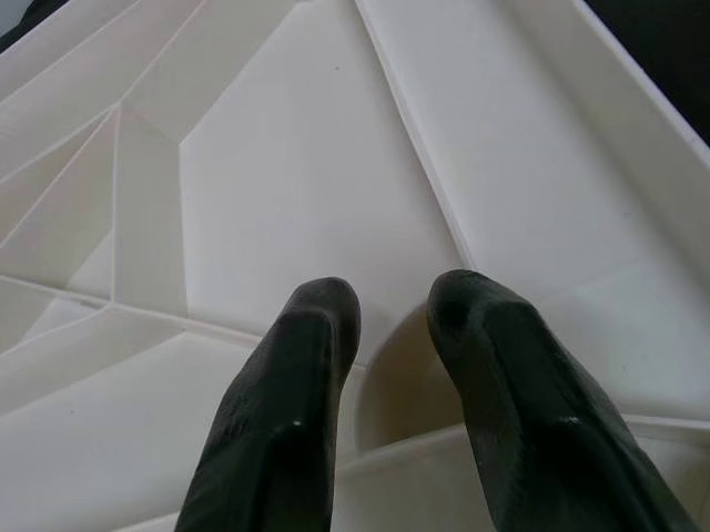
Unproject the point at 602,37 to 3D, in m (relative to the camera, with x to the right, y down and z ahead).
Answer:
(0.065, -0.061, 0.120)

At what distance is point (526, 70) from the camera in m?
0.14

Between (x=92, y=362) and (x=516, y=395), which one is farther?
(x=92, y=362)

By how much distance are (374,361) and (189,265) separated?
8.9 centimetres

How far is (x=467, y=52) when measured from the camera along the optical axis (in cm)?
15.1

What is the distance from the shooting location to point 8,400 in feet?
0.60

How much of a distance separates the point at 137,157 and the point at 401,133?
11.5 cm

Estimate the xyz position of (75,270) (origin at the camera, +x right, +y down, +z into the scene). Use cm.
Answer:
(-12.7, 0.2, 20.1)

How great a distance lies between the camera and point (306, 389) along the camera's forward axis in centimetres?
6.2

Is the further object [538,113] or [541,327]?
[538,113]

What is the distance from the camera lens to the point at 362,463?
105 millimetres

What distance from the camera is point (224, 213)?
6.83 inches

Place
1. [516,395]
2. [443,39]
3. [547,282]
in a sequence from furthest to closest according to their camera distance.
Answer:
[443,39] → [547,282] → [516,395]

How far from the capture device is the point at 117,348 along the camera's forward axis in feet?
0.53

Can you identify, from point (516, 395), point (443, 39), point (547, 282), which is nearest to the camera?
point (516, 395)

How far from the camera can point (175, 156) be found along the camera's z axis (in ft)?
0.66

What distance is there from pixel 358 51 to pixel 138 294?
12.2 cm

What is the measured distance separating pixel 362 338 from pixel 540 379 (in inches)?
2.51

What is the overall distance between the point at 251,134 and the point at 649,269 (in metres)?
0.15

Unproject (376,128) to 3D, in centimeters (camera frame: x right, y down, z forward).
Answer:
(0.6, -4.7, 15.4)

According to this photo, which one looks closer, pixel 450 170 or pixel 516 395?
pixel 516 395

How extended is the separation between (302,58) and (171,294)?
11.0cm

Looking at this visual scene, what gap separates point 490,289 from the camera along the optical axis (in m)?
0.08
